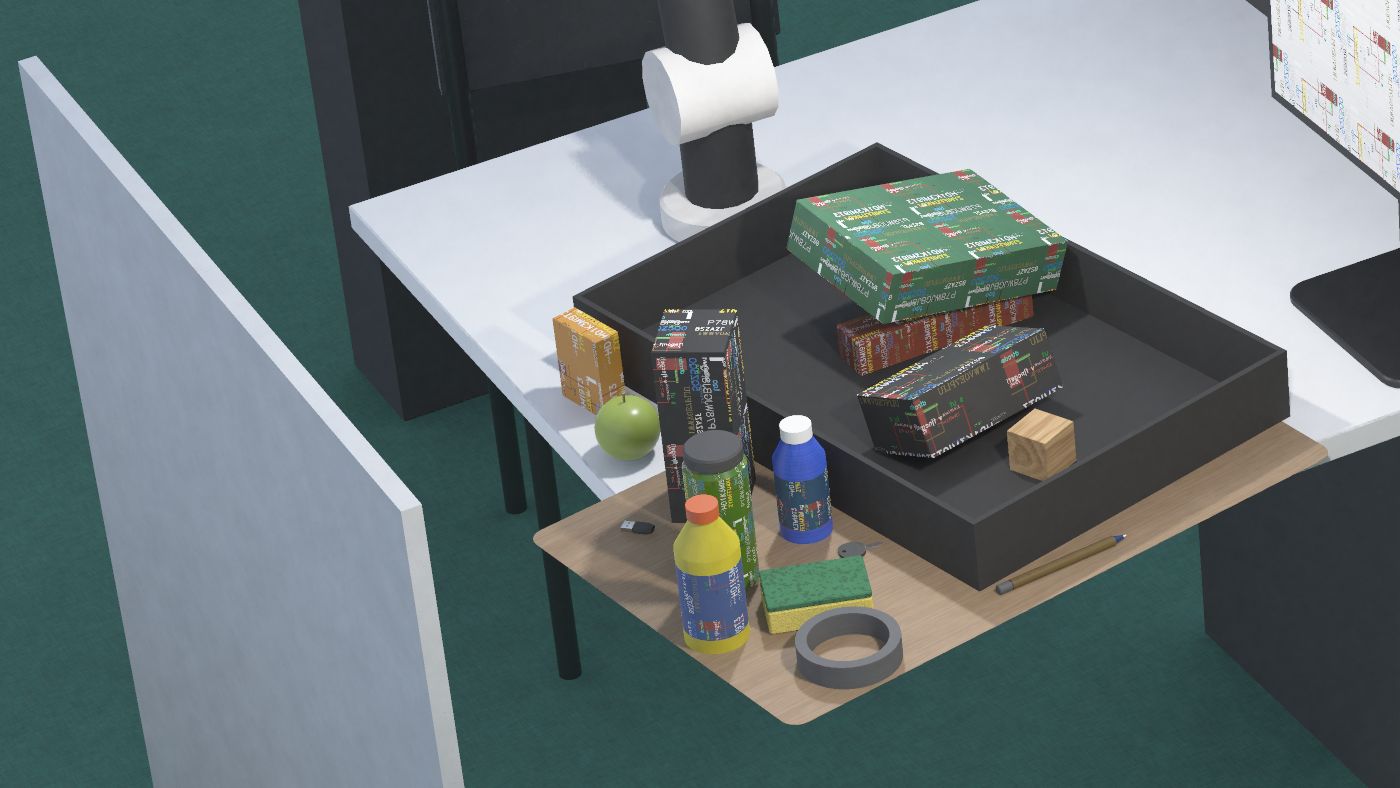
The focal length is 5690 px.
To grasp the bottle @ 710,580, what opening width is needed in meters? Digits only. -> 0.06
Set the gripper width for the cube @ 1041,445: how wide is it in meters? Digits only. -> 0.06
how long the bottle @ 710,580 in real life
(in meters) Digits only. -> 0.15
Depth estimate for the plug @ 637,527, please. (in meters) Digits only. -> 5.40
